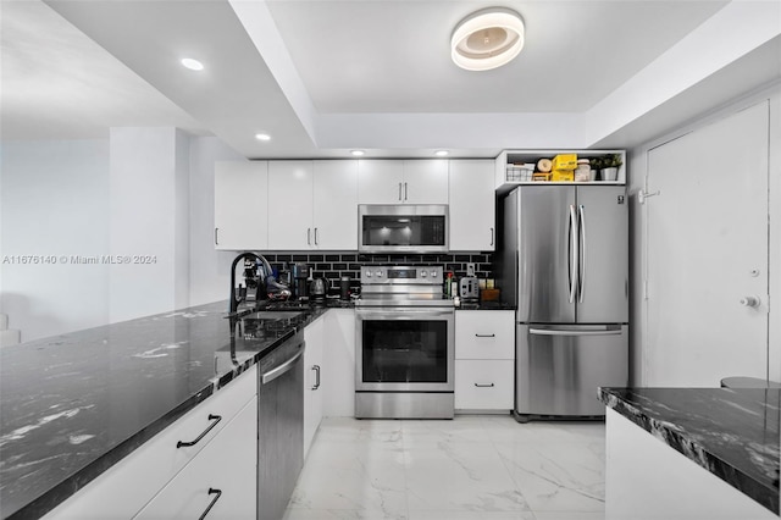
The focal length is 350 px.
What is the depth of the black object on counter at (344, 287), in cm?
327.9
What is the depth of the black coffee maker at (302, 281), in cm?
324.2
